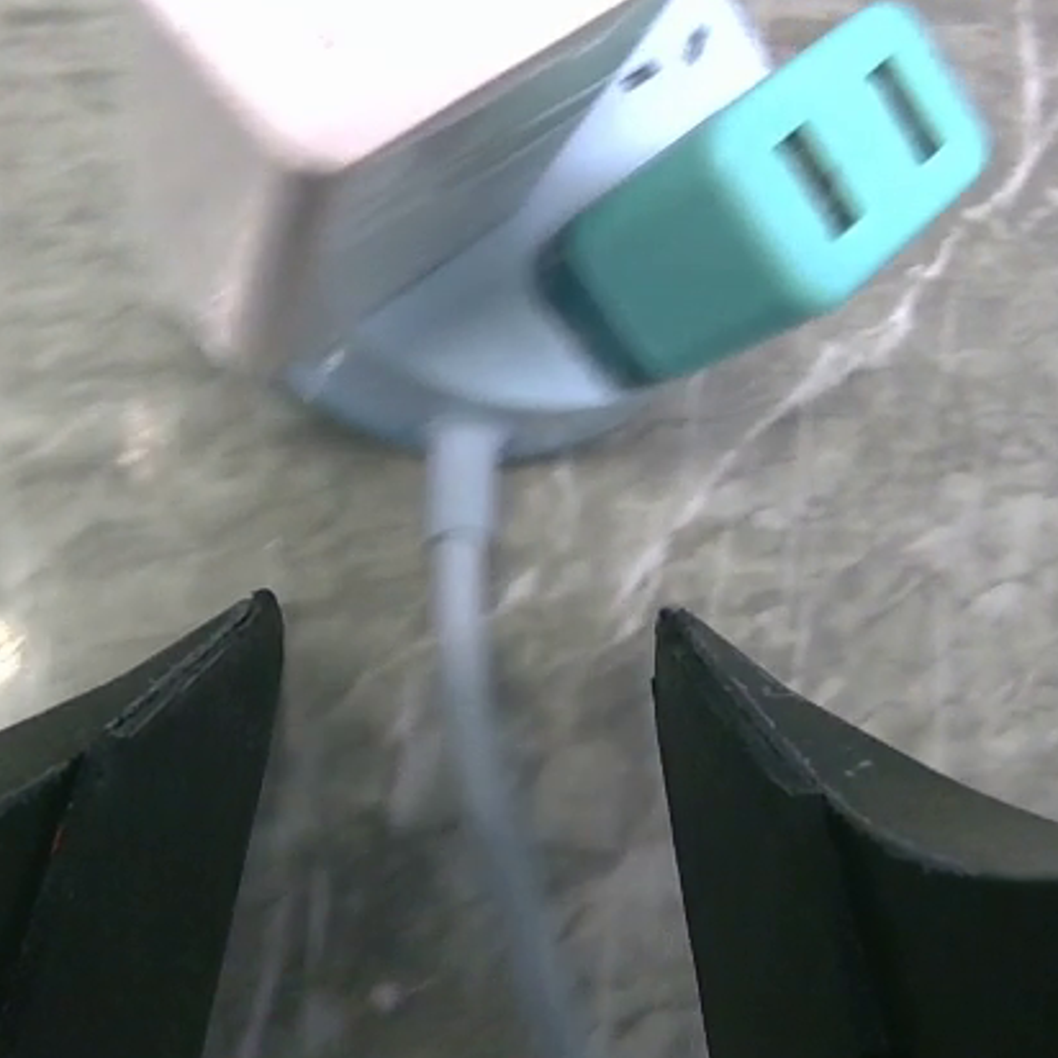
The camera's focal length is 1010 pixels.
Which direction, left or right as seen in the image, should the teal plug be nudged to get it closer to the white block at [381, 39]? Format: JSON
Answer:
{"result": "left"}
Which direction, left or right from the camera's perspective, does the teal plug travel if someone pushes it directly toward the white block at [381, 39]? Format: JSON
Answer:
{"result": "left"}
